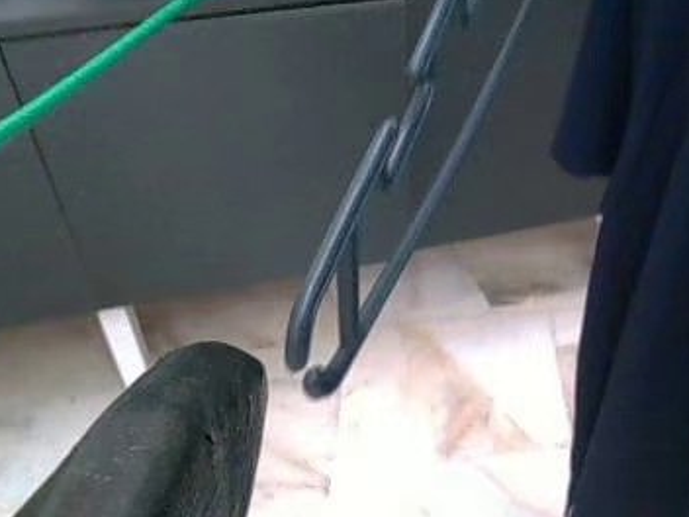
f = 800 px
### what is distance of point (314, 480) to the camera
1009 mm

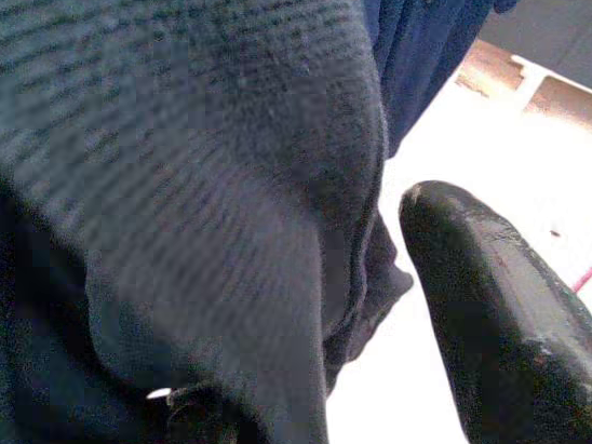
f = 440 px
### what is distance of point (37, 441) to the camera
90 mm

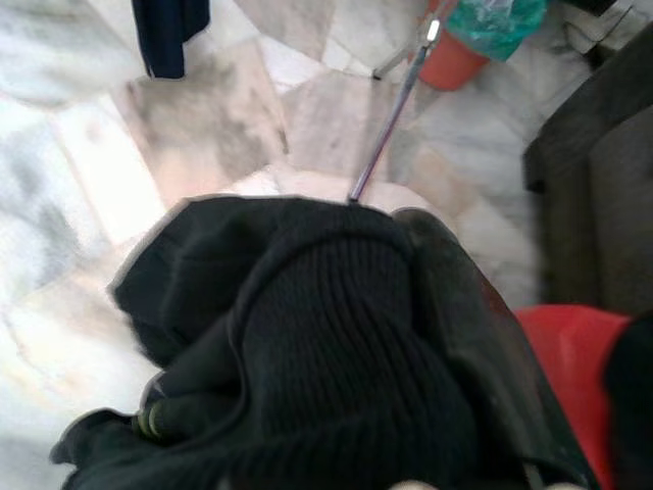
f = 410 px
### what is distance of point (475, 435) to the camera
72 mm

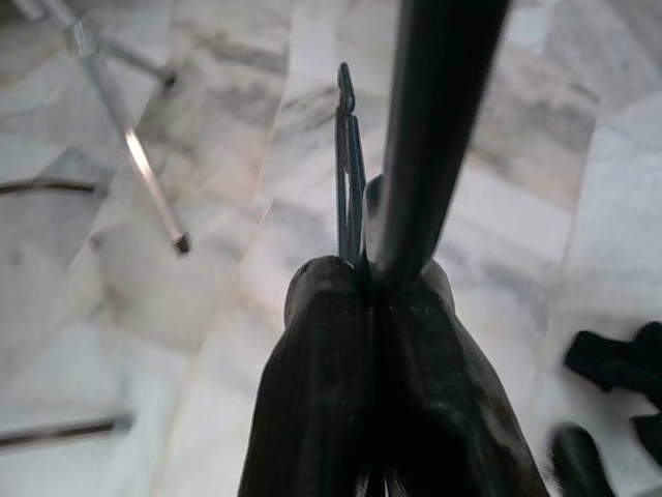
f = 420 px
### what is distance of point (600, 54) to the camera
892 mm

